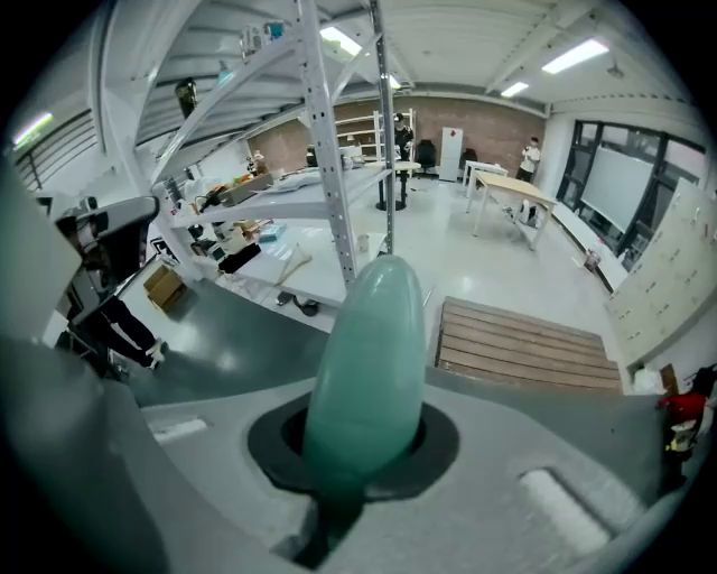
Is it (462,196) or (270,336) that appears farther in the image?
(462,196)

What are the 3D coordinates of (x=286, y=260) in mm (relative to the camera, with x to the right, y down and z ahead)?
(-451, -169, 980)

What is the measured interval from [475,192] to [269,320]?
498.8 cm

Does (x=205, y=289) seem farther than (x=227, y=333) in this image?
Yes

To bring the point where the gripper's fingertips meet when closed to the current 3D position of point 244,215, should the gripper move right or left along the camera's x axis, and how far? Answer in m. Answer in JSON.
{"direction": "left", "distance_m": 0.423}

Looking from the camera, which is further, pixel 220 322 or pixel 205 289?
pixel 205 289

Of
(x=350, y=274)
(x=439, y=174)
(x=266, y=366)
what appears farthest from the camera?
(x=439, y=174)

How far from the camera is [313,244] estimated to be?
1069 mm

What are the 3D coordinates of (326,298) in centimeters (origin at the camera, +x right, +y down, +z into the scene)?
(-15.0, 4.7, 75.0)

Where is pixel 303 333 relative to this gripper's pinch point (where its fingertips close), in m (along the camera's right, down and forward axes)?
(-0.333, 0.218, 0.859)

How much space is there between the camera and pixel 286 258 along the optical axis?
99.6cm

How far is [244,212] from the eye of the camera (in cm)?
52.4

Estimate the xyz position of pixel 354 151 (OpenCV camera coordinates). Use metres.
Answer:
(-0.154, -3.909, 4.086)

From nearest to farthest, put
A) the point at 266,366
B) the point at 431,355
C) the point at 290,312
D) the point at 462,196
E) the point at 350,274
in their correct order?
1. the point at 350,274
2. the point at 266,366
3. the point at 431,355
4. the point at 290,312
5. the point at 462,196

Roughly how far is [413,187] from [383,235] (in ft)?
11.84

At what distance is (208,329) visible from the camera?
1.03 m

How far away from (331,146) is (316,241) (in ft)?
2.74

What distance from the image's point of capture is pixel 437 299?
1.42 m

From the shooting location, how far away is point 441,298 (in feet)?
4.66

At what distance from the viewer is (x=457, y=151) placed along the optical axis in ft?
11.23

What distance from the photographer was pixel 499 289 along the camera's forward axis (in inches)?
54.85

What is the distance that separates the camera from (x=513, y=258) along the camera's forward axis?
65.94 inches

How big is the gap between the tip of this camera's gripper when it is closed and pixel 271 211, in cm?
55.1

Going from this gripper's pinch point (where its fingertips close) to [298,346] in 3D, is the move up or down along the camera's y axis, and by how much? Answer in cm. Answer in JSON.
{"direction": "down", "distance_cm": 28.2}

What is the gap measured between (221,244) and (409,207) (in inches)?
113.11

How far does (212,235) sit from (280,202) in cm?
342.7

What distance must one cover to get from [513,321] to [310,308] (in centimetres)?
157.5
